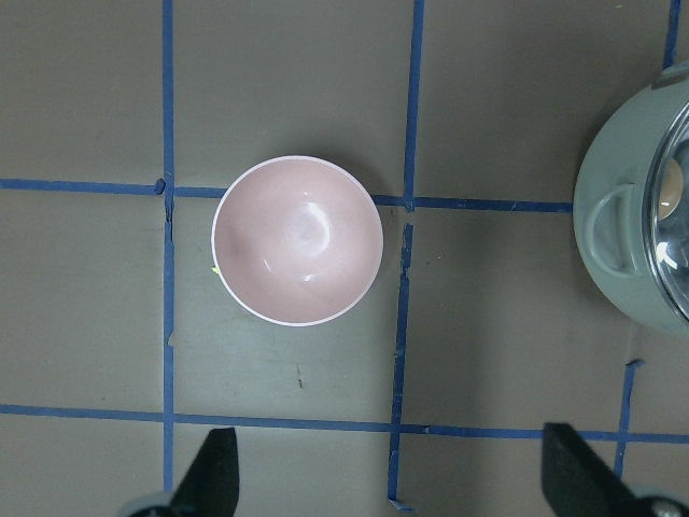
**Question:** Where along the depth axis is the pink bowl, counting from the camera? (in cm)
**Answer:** Approx. 49.5 centimeters.

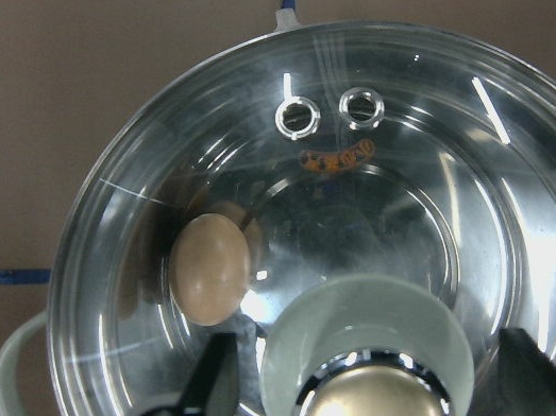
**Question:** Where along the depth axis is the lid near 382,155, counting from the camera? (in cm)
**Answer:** Approx. 26.9 centimeters.

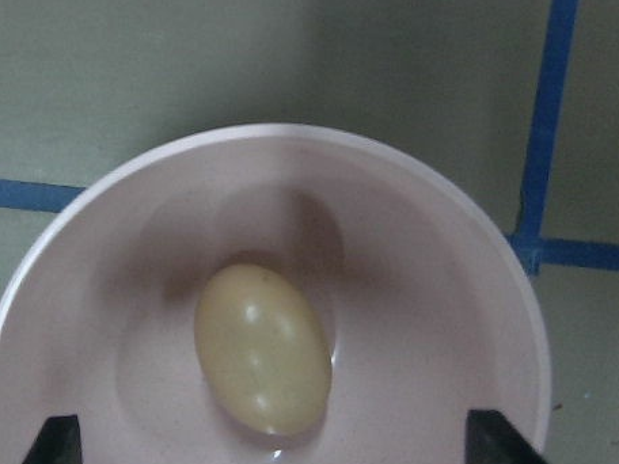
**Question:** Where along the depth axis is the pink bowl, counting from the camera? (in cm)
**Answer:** Approx. 20.1 centimeters.

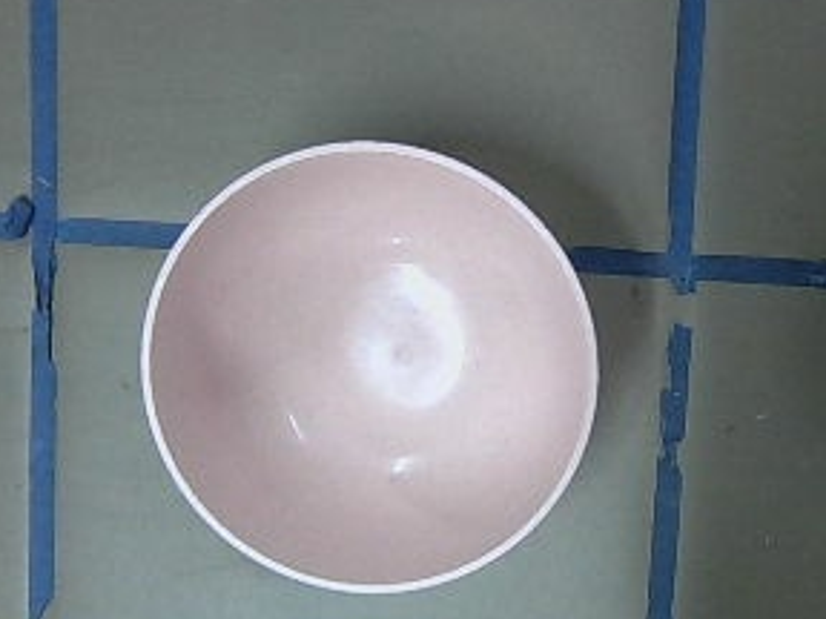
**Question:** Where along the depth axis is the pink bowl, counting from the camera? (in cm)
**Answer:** Approx. 49.5 centimeters.

